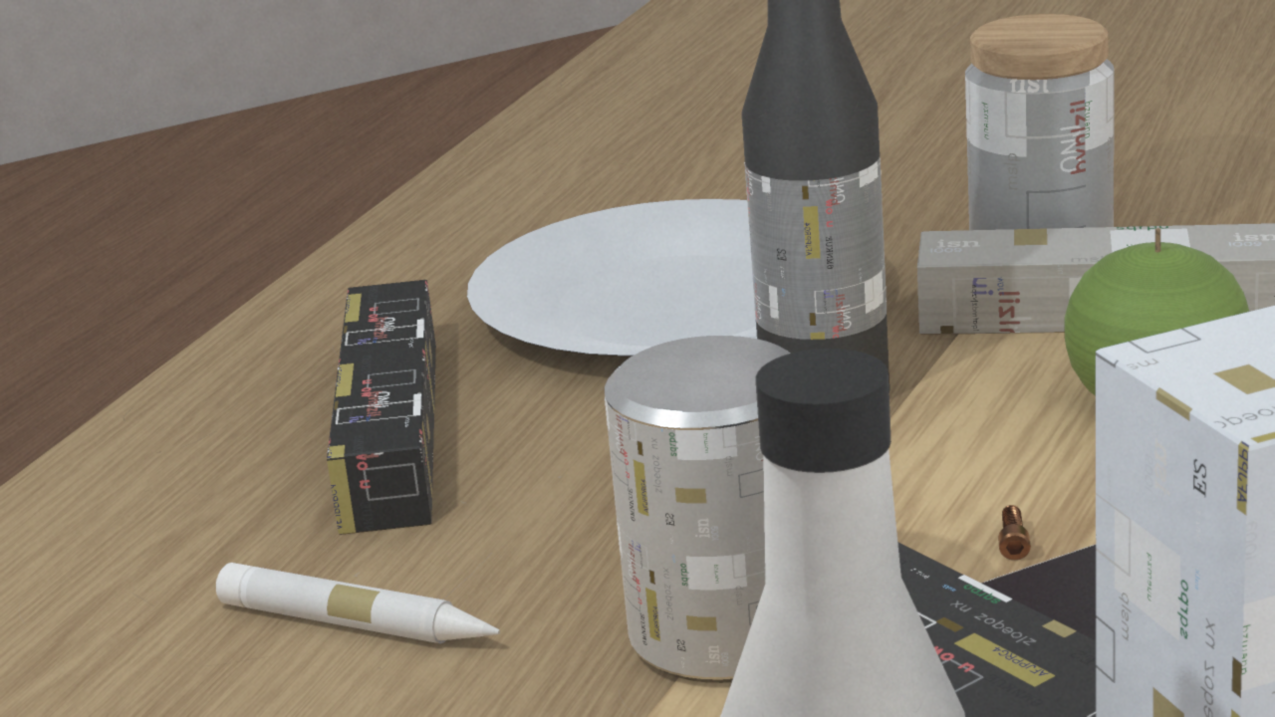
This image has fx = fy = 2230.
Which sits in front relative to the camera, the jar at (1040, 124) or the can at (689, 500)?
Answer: can
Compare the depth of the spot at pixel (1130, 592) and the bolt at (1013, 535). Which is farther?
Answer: bolt at (1013, 535)
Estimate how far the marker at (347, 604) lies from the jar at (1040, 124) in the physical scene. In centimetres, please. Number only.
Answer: 43.8
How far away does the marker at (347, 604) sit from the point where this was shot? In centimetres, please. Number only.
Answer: 86.8
